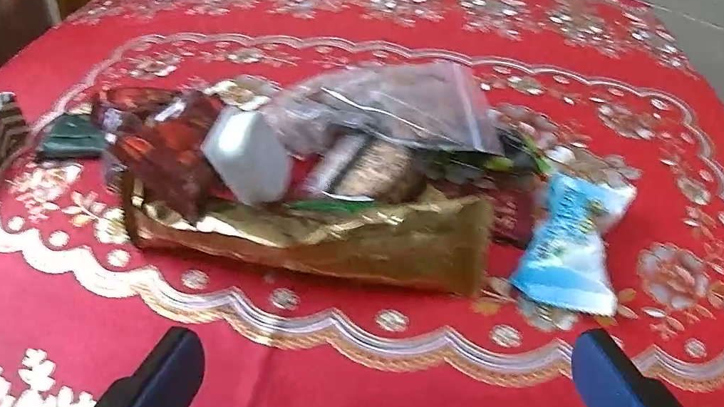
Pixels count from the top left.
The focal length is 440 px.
<question>The white tub — real length?</question>
<answer>0.052 m.</answer>
<question>Estimate the real-world distance between the zip bag at pixel (400,103) and the white tub at pixel (247,157).</question>
<answer>0.083 m.</answer>
<question>Which sits in front relative to the camera, the light blue packet or the zip bag at pixel (400,103)?</question>
<answer>The light blue packet.</answer>
<question>Give me the range from the camera to the long gold foil bag at pixel (322,232).</question>
<answer>0.181 m.</answer>
